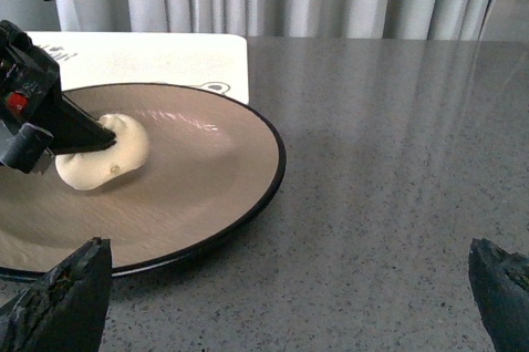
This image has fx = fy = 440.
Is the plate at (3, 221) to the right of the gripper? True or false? False.
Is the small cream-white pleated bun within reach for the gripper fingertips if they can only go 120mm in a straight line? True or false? False.
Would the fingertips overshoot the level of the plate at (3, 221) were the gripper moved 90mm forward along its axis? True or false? False.
